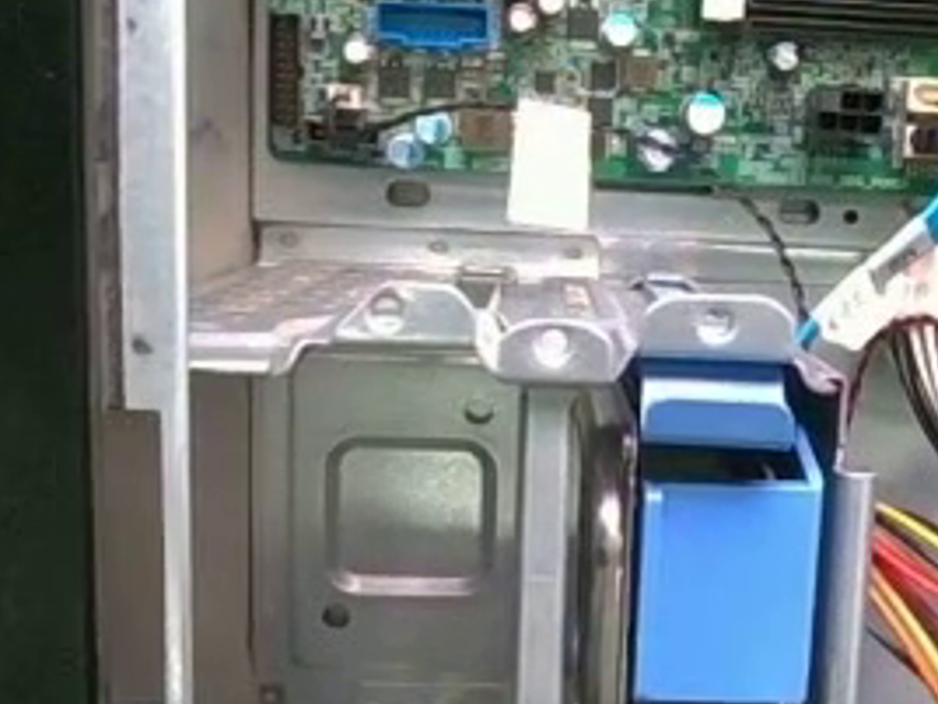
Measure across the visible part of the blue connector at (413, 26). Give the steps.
Real size ≈ 2.4 cm
Endpoints: (372, 26), (491, 26)
Size in the image = 491 - 372 = 119 px
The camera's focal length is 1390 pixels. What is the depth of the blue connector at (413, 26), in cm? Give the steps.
Depth = focal length * real size / size in the image = 1390 * 2.4 / 119 = 28.0 cm
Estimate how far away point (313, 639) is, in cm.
31.8
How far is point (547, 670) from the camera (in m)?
0.167
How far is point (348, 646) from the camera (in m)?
0.320
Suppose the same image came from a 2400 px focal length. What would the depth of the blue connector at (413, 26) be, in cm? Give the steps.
Depth = focal length * real size / size in the image = 2400 * 2.4 / 119 = 48.4 cm
